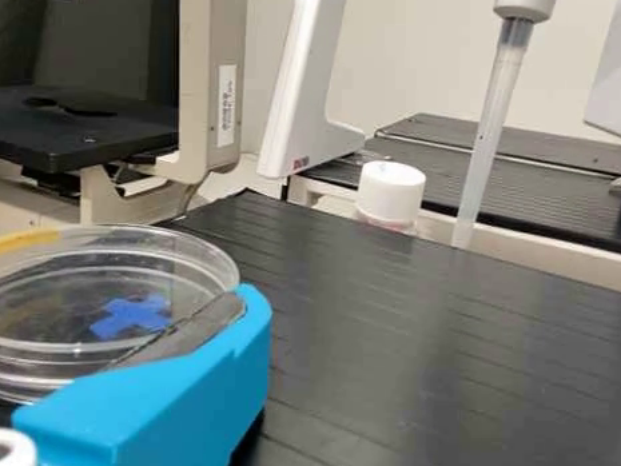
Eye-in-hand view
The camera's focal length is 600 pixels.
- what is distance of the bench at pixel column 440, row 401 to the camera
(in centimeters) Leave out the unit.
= 18.5
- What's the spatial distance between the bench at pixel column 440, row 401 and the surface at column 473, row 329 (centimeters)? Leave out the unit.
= 5.6
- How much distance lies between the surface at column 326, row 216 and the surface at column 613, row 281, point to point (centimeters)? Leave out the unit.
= 18.6
